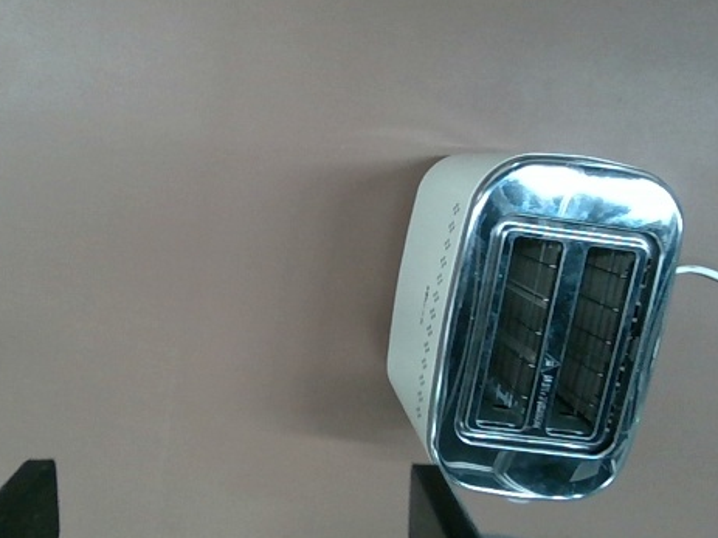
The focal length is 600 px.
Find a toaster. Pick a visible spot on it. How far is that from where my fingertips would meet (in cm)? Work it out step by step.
Where the fingertips would meet: at (239, 476), depth: about 16.4 cm
Toaster: at (541, 256), depth: about 42.1 cm
Forward = object depth - fingertip depth = 42.1 - 16.4 = 25.7 cm
Right of the fingertips: about 19.6 cm
Down from the fingertips: about -6.1 cm
Total distance = sqrt(forward^2 + right^2 + down^2) = sqrt(25.7^2 + 19.6^2 + (-6.1)^2) = 32.9 cm
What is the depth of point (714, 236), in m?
0.591
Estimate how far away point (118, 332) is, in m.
0.594
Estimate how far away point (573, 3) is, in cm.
55.0
